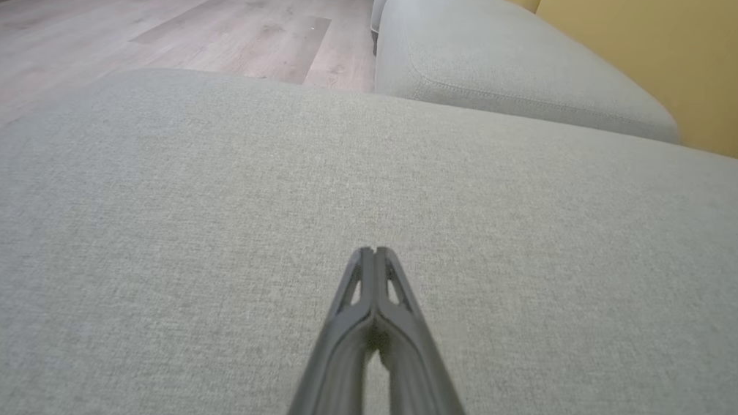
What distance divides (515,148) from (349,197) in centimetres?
18.6

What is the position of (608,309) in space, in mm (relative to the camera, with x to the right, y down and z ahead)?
(139, 59, 200)

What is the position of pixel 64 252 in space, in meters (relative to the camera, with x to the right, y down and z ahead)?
(-0.162, 0.024, 0.185)

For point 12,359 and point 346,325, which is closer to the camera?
point 346,325

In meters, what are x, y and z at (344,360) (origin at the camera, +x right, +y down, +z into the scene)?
(-0.005, 0.029, 0.066)

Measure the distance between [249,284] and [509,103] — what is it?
0.576 metres

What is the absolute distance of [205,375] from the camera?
148mm

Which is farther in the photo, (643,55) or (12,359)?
(643,55)

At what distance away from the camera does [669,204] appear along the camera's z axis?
296 mm

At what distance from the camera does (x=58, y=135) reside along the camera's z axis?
27.4cm

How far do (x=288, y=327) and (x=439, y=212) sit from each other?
0.127m

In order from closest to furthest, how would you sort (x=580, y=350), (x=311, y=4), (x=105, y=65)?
1. (x=580, y=350)
2. (x=105, y=65)
3. (x=311, y=4)

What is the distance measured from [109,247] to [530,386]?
22.8 cm

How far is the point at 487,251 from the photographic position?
0.222 metres

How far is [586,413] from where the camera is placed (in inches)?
6.15

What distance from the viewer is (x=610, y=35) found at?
988 millimetres

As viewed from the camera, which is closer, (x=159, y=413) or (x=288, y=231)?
(x=159, y=413)

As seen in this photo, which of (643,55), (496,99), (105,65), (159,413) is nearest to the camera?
(159,413)

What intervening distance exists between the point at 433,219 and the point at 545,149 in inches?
7.10

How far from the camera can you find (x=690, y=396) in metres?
0.168

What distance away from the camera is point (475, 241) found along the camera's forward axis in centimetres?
22.7

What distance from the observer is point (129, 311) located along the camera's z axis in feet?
0.539

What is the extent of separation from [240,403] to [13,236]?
16.5 cm
